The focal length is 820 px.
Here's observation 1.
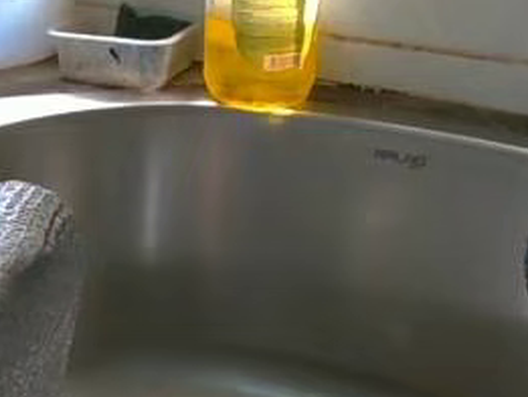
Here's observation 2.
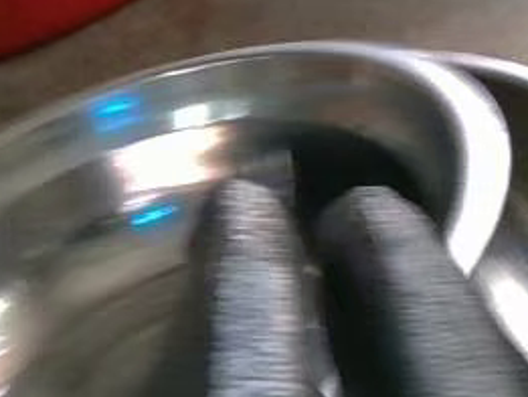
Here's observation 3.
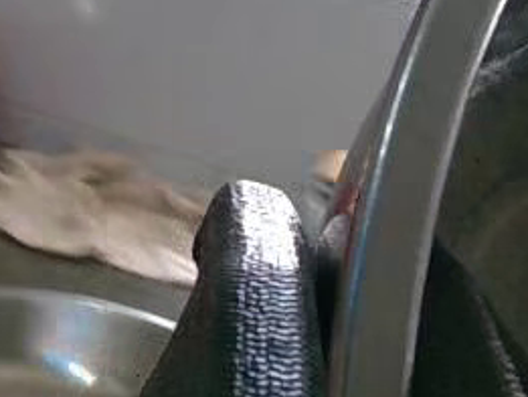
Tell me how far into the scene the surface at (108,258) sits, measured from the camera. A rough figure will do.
Approximately 0.48m.

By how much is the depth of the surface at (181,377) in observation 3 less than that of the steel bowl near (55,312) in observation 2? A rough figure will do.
0.14m.

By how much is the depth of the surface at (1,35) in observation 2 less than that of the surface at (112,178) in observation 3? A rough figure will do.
0.09m.

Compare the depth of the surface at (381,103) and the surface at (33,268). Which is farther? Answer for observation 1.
The surface at (381,103).

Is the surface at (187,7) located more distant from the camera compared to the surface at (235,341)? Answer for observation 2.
Yep.

